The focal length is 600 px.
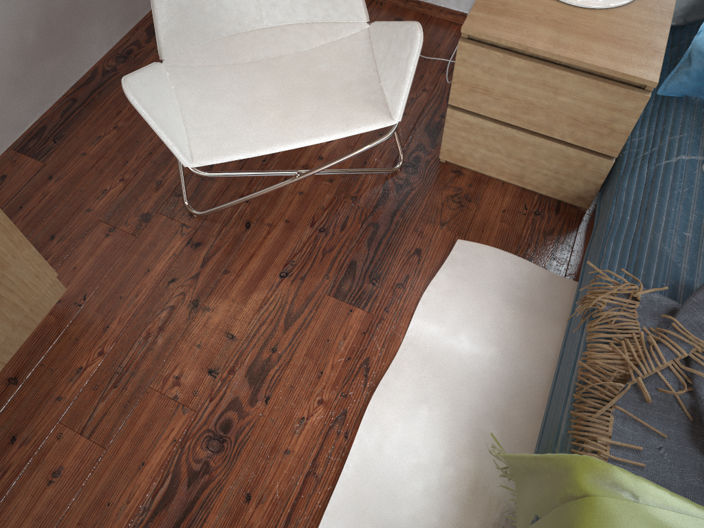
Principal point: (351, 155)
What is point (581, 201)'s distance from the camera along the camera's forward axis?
5.26ft

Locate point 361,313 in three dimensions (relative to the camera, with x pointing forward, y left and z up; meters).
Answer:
(1.48, -0.02, -0.39)

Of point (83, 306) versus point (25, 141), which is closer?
point (83, 306)

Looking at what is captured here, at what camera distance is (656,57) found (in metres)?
1.29

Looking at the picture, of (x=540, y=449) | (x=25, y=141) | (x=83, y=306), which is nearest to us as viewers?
(x=540, y=449)

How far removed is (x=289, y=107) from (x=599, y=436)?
0.96 meters

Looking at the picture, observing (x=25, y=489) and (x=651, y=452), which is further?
(x=25, y=489)

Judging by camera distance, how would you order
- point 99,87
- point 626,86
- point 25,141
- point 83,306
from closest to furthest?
1. point 626,86
2. point 83,306
3. point 25,141
4. point 99,87

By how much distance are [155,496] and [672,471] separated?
988 mm

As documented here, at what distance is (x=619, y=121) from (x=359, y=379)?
0.83 m

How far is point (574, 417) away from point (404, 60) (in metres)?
0.83

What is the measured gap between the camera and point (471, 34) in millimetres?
1359

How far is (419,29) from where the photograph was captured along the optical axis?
1.41 metres

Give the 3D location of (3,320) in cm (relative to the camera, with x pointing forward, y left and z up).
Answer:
(120, 70, -33)

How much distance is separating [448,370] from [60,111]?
1413mm

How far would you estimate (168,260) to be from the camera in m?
1.58

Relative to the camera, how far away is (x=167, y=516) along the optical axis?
1221 millimetres

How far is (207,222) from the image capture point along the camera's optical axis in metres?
1.65

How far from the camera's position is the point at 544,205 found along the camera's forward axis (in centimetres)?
167

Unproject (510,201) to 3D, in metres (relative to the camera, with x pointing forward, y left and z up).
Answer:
(1.68, -0.44, -0.13)

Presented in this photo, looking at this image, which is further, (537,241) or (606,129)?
(537,241)

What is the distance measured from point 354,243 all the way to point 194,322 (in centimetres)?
45

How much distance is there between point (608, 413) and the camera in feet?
3.47
